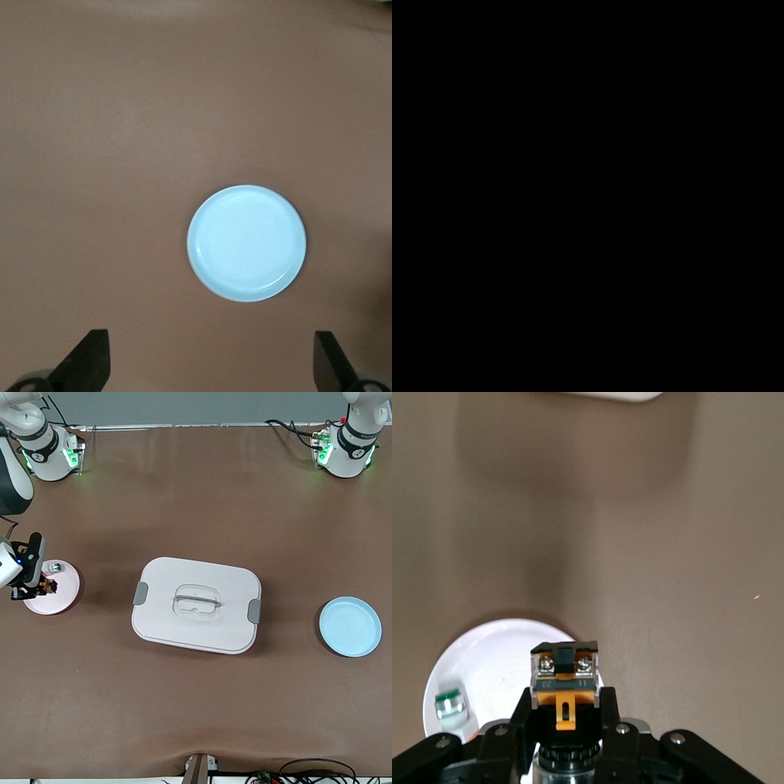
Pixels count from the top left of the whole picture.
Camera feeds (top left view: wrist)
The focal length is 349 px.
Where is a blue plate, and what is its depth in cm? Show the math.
Position in the image: (247, 243)
Edges: (187, 243), (306, 243)
Size in pixels = 306 - 187 = 119 px
Physical size ≈ 19.0 cm
Distance = focal length × physical size / size in pixels = 349 × 19.0 / 119 = 55.7 cm
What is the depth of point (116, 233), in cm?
59.0
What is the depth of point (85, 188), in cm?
58.8
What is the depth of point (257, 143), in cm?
55.1
